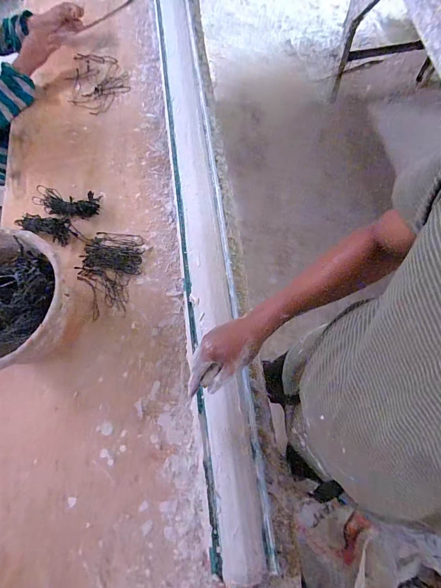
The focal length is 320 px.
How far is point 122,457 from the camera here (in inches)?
24.79

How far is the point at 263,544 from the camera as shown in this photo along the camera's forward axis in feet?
1.740

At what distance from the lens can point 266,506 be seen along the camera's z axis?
0.570 meters

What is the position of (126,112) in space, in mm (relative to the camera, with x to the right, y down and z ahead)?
(-278, -534, 932)

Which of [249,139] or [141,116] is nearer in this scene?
[141,116]

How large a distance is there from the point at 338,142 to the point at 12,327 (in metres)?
1.982

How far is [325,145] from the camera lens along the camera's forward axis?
6.306ft

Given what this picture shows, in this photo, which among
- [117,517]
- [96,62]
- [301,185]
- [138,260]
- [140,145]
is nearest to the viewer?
[117,517]

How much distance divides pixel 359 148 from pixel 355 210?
0.419 m

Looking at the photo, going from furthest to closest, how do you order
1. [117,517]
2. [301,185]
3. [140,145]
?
[301,185], [140,145], [117,517]

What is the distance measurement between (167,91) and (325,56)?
1.770 m

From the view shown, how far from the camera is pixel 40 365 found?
695 millimetres

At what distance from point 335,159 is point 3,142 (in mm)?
1643

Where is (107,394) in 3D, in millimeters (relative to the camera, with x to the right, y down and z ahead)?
(-242, 213, 674)

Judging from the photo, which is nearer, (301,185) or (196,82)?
(196,82)

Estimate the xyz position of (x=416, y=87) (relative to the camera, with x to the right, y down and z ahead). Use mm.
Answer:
(1203, -1268, 1941)

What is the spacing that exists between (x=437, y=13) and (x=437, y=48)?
11.4 centimetres

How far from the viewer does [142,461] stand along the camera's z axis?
0.628 m

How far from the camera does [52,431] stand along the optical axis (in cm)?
65.6

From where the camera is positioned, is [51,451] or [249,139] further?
[249,139]

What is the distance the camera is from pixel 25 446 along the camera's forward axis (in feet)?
2.122

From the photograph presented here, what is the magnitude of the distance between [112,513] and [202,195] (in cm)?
69.4

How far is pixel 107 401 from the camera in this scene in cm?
66.9
